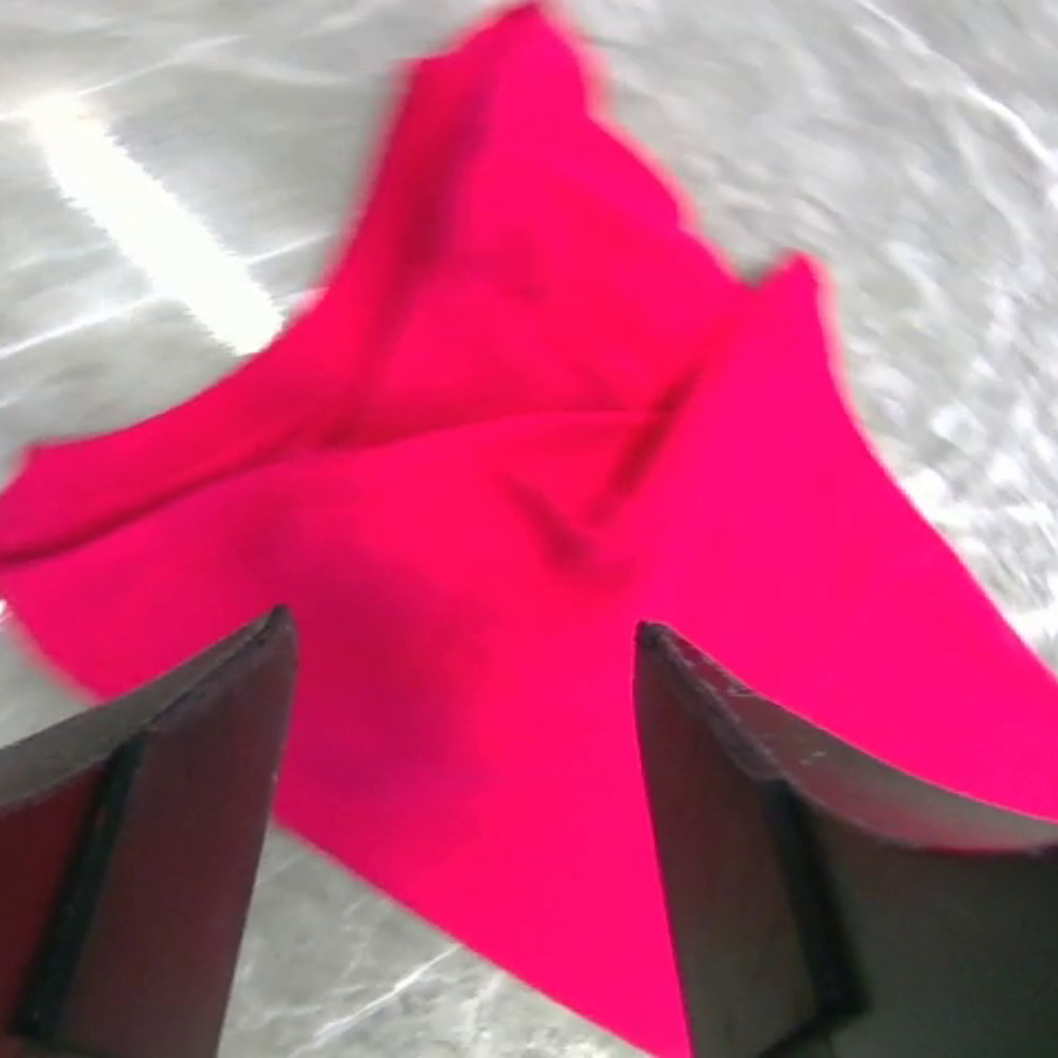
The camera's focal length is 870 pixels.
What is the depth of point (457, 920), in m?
0.298
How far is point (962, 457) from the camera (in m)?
0.354
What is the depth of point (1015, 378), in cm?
35.7
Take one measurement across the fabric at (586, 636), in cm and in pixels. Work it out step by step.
True span ≈ 23.9 cm
Opposite edges: (354, 870), (837, 384)
Span in pixels = √((837 − 354)² + (870 − 384)²) = 685 px
